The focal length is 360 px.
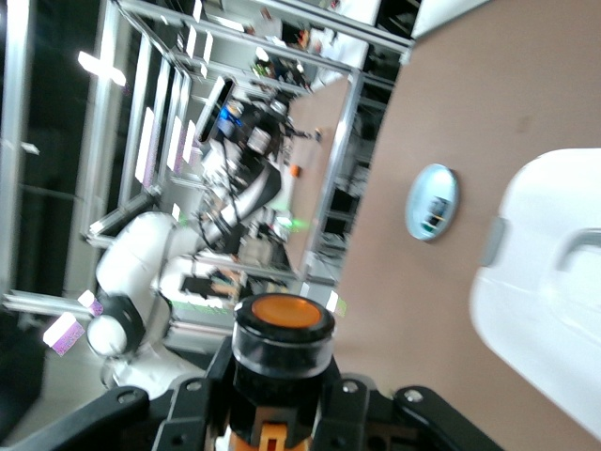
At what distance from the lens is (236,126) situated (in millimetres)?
510

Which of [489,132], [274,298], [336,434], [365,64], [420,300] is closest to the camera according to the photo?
[336,434]

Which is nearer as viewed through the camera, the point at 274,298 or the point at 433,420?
the point at 433,420

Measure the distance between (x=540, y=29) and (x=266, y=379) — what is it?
81.9 cm

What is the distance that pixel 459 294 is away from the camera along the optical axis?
0.725 metres

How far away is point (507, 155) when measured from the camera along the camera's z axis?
67.8 cm

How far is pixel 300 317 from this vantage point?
13.9 cm

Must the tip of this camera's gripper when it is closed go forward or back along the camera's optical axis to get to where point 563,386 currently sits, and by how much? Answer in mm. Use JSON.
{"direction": "forward", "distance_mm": 171}

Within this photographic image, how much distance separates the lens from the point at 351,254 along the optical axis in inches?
53.31

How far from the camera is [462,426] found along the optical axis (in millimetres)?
97

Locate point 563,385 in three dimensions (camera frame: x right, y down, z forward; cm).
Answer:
(24.3, 14.7, 33.4)

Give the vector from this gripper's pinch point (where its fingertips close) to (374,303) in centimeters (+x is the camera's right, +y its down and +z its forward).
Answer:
(22.4, 17.0, 92.0)

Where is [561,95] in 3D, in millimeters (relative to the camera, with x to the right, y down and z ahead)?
(422, -215, 587)

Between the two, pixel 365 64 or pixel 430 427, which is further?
pixel 365 64

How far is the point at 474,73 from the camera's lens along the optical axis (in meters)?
0.837

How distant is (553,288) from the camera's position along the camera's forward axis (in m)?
0.361

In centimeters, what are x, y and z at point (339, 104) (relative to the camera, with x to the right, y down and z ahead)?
(20.7, -69.0, 204.9)

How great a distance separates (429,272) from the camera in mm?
843

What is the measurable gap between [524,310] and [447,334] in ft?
1.223

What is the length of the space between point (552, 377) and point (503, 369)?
268 mm

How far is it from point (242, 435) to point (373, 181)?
1.224 meters

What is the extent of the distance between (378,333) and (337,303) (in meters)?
0.378

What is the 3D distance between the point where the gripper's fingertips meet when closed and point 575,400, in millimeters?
316

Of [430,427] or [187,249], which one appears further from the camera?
[187,249]

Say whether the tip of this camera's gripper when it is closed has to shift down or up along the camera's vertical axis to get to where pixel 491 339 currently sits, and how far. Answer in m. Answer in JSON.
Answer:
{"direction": "down", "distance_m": 0.072}

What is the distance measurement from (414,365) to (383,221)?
46.7 centimetres

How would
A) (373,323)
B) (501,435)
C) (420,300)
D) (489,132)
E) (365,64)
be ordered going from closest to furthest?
(501,435) → (489,132) → (420,300) → (373,323) → (365,64)
